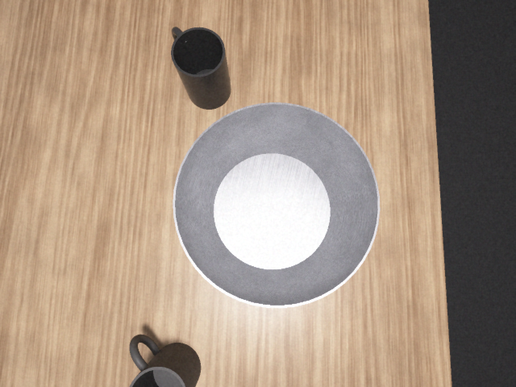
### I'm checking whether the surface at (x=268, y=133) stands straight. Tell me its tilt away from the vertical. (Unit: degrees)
18

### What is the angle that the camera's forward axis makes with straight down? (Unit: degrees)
9

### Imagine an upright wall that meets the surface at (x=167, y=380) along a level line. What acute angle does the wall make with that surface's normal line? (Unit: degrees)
0

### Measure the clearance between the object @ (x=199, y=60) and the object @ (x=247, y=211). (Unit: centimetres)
6.4

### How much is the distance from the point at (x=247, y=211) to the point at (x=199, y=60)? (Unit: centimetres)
23.9

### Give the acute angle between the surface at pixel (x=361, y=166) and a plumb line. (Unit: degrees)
8

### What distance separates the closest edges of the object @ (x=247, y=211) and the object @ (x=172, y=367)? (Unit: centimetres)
10.8

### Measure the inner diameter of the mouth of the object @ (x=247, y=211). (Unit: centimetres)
23.5

